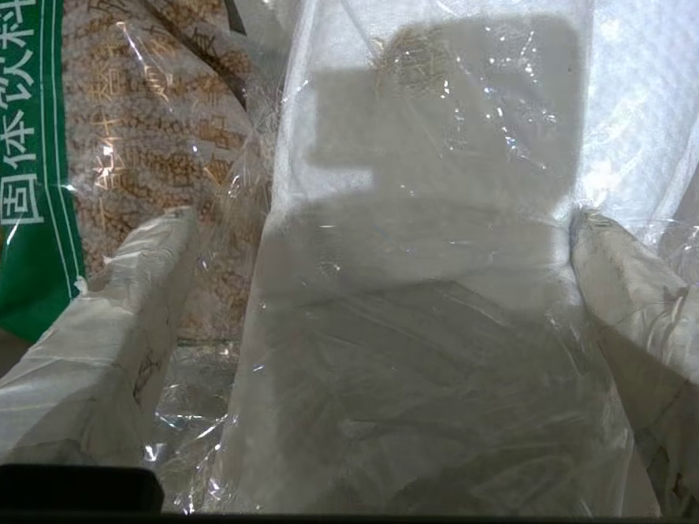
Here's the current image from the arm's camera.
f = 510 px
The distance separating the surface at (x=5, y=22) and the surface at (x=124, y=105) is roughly 5.2 centimeters.
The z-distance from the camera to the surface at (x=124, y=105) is 16.7 centimeters.
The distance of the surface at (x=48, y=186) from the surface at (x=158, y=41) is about 6.2 centimeters.
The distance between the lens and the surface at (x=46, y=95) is 16.8 centimeters.
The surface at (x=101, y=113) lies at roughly 16.7 centimeters from the camera.
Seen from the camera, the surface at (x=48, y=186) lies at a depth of 17.1 centimeters.
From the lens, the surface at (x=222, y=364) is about 18.1 centimeters away.
